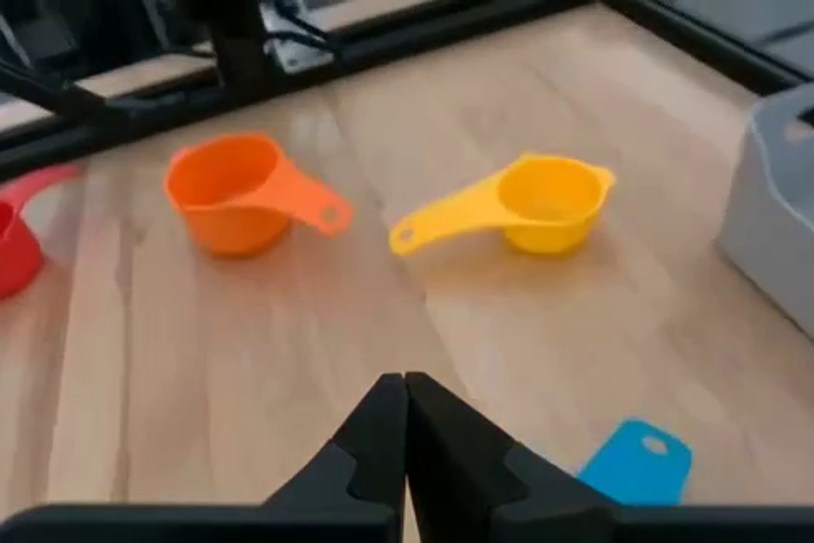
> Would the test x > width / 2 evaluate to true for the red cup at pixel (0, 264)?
no
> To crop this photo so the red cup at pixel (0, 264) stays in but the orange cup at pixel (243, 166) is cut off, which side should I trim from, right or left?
right
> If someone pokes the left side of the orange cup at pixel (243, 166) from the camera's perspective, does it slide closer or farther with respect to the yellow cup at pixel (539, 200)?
closer
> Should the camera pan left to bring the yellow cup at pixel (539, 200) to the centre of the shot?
no
